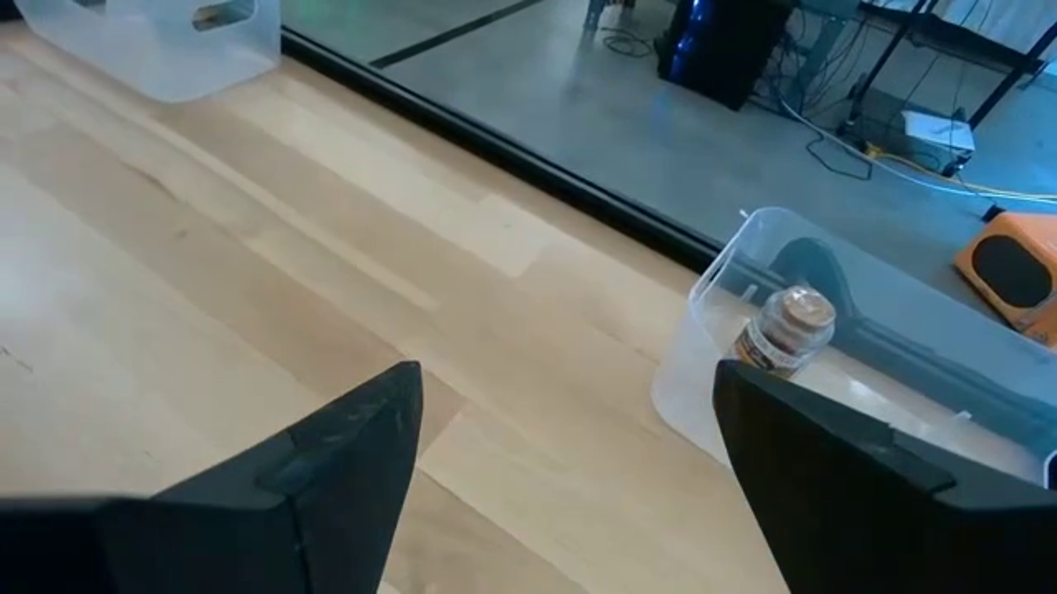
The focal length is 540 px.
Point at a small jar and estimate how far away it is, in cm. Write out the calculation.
Location: (786, 332)
Opposite edges: (758, 313), (811, 355)
Size in the image = sqrt((811 - 758)**2 + (355 - 313)**2) = 68 px
True size ~ 3.7 cm
Distance from the camera = focal length * true size / size in the image = 540 * 3.7 / 68 = 29.4 cm
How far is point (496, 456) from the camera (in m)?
0.275
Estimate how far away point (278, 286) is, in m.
0.323
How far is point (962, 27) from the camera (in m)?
3.132
